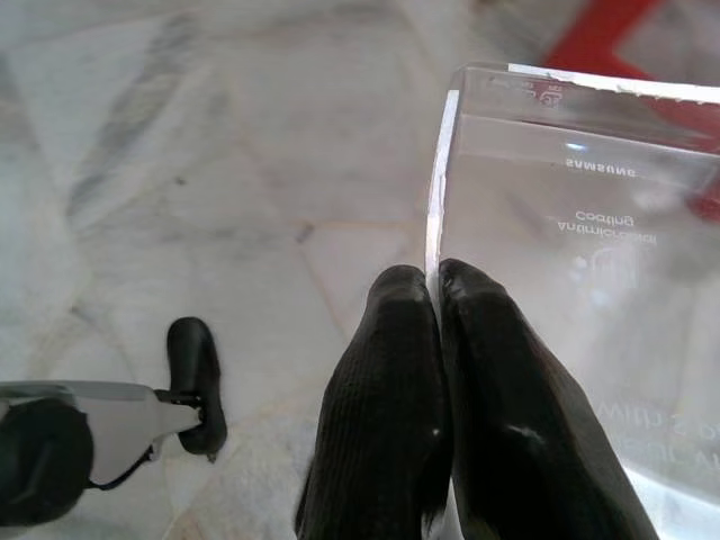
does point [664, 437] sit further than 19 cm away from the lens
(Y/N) N
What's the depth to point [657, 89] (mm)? 129 mm
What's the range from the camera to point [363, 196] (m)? 0.724 m
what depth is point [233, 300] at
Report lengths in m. 0.709 m
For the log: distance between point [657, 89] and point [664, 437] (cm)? 9.5 cm
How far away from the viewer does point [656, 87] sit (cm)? 13.0 cm
